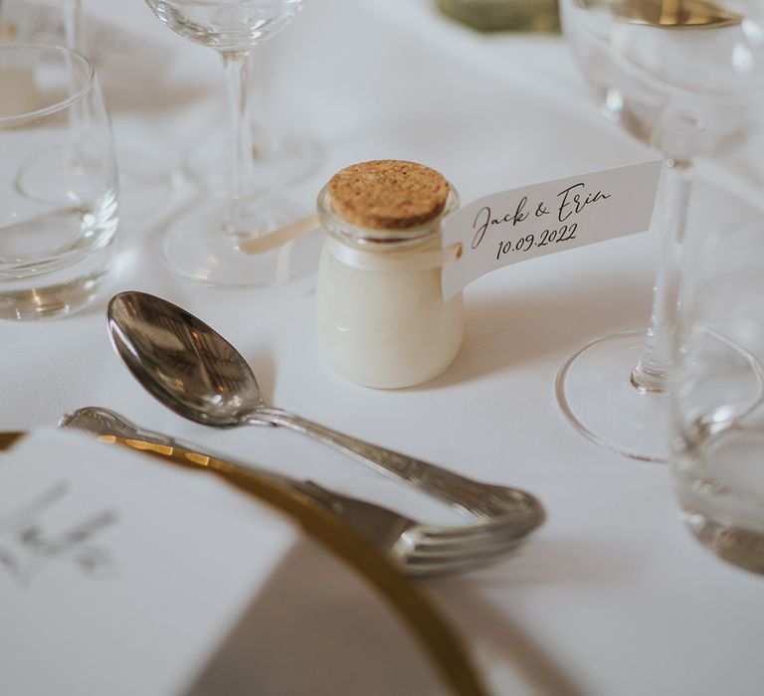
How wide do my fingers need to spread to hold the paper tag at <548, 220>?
1.1in.
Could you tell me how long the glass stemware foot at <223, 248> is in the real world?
2.8in.
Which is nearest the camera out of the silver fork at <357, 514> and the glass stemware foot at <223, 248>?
The silver fork.
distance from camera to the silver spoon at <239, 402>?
20.0in.
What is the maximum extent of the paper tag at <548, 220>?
3.4in.
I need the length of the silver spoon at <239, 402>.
6.8in.
